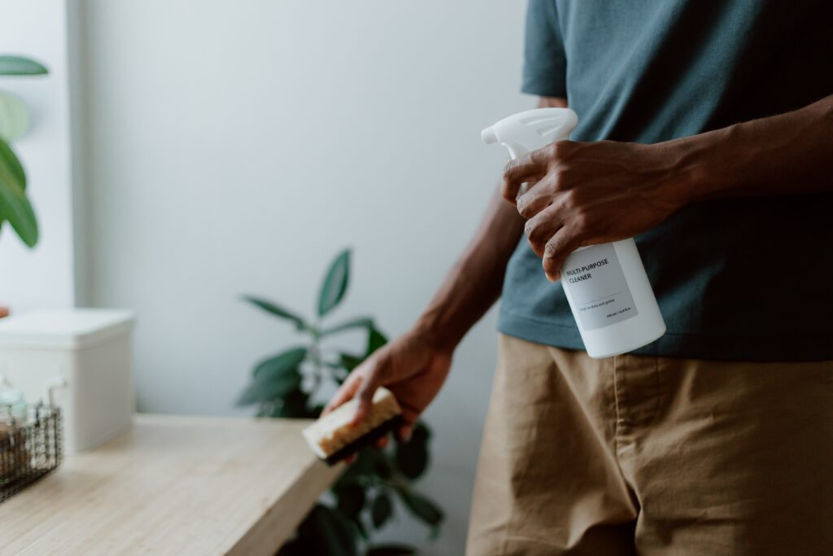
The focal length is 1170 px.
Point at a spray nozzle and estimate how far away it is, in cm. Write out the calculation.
Position in the image: (531, 129)
Edge pixels: (483, 140), (577, 119)
Size in pixels = √((577 - 483)² + (140 - 119)²) = 96 px
Real size ≈ 9.1 cm
Distance = focal length × real size / size in pixels = 1170 × 9.1 / 96 = 110.9 cm
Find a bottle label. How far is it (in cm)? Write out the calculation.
Position in the image: (598, 286)
Edge pixels: (584, 249), (612, 323)
Size in pixels = √((612 - 584)² + (323 - 249)²) = 79 px
Real size ≈ 7.2 cm
Distance = focal length × real size / size in pixels = 1170 × 7.2 / 79 = 106.6 cm
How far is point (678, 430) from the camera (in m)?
1.142
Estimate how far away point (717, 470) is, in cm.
111.9
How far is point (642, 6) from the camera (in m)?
1.174
